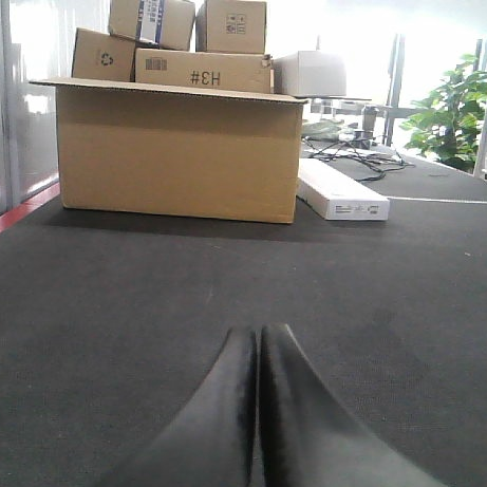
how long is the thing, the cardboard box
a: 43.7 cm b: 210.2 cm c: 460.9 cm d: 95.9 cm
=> a: 43.7 cm
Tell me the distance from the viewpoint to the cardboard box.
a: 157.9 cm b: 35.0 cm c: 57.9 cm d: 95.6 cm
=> d: 95.6 cm
